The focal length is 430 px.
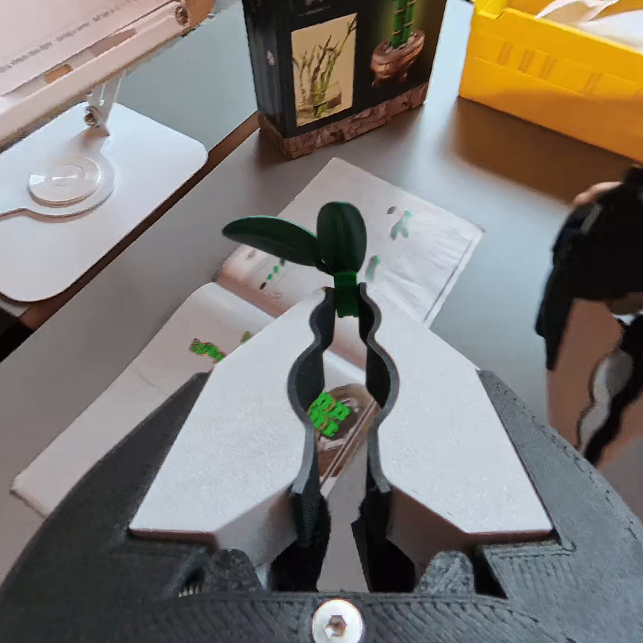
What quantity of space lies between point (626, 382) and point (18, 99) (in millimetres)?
380

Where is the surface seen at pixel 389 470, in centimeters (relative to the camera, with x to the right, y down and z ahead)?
(1.2, 2.6, 7.2)

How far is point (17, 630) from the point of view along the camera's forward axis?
0.056 m

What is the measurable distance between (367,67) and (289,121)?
92 millimetres

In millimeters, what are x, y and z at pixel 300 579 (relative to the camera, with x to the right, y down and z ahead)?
(-11, 159, 262)

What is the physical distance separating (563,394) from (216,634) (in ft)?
0.723

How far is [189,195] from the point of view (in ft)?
1.399

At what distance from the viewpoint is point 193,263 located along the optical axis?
0.386 meters

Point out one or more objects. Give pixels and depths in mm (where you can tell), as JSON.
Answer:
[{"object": "yellow bin", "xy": [608, 39]}, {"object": "open instruction booklet", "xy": [425, 255], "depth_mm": 392}]

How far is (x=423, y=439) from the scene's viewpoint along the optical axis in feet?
0.254

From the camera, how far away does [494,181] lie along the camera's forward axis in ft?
1.450

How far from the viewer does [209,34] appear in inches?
22.26

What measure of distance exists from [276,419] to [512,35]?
505mm

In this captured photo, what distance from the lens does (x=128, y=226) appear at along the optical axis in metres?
0.400

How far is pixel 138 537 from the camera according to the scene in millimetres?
66
